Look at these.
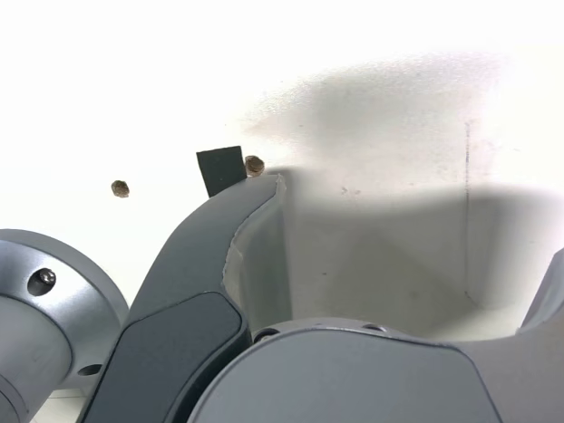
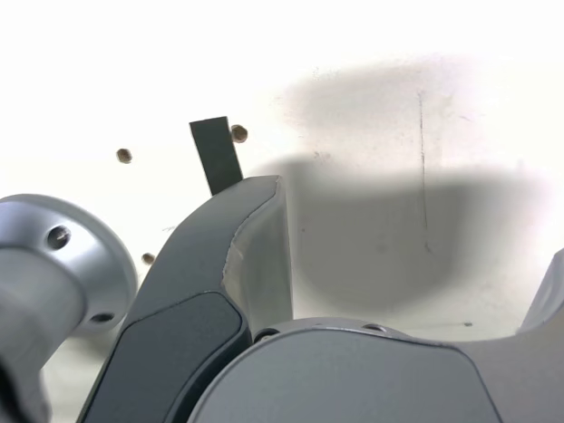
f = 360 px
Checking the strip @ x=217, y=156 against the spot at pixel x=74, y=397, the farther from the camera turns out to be the spot at pixel x=74, y=397.
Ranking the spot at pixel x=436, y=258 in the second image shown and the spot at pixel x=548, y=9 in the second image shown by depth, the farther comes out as the spot at pixel x=436, y=258 in the second image shown.
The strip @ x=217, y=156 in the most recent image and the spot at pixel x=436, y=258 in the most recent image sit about 13.6 cm from each other.
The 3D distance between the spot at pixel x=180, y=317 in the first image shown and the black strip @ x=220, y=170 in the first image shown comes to 9.2 cm.
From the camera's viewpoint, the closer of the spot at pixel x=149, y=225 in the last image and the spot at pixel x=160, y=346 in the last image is the spot at pixel x=160, y=346 in the last image.
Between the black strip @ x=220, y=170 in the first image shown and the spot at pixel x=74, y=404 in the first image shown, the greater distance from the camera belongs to the spot at pixel x=74, y=404 in the first image shown.
